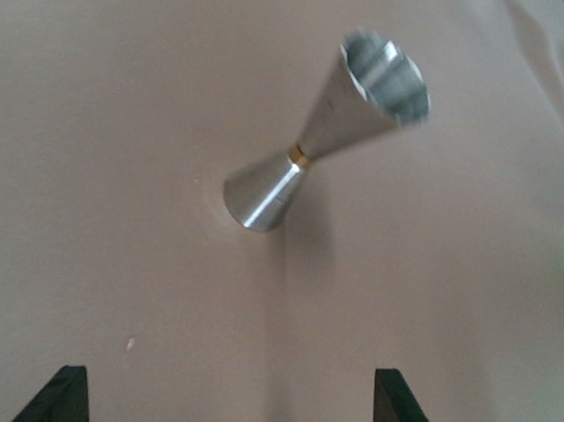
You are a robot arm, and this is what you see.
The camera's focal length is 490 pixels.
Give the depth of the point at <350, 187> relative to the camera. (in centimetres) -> ~33.8 cm
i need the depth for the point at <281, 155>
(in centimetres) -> ~25.1 cm
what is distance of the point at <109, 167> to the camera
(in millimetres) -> ~242 mm
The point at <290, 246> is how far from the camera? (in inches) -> ~11.2 in
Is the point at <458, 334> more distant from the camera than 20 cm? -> Yes
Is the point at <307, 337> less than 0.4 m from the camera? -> Yes
